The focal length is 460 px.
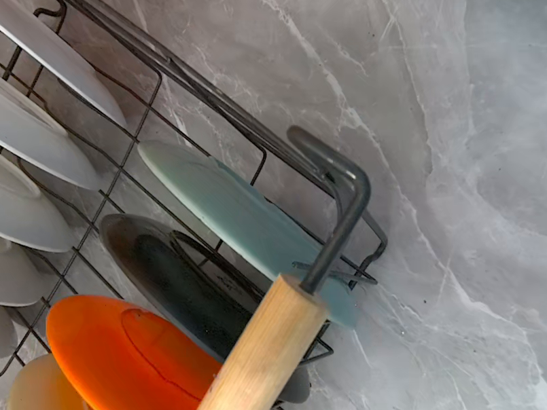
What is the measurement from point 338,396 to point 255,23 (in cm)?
27.9

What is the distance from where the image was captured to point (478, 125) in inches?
11.79

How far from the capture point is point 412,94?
0.32 meters

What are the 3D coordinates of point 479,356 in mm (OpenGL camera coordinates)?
(132, -90, -274)

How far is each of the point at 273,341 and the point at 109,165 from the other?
13.59 inches

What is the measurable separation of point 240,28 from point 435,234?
0.22m

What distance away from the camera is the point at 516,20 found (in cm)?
30.1

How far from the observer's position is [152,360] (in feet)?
0.80

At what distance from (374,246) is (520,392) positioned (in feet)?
0.42

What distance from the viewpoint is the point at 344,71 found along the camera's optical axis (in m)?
0.35

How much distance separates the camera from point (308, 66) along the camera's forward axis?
14.21 inches

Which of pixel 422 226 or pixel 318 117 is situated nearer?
pixel 422 226

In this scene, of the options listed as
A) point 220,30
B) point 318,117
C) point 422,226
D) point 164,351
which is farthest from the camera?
point 220,30

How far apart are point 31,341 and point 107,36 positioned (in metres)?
0.28

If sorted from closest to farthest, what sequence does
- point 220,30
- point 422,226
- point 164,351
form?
1. point 164,351
2. point 422,226
3. point 220,30

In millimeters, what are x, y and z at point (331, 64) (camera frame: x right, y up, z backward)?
(45, 96, -353)

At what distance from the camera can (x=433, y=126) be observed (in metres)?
0.31

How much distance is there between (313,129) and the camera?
35.0cm

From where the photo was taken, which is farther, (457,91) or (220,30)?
(220,30)

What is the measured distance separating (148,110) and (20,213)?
13.3 cm

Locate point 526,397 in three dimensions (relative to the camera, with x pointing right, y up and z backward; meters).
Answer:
(0.155, -0.110, -0.258)

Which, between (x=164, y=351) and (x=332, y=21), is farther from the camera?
(x=332, y=21)

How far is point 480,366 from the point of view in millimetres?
272
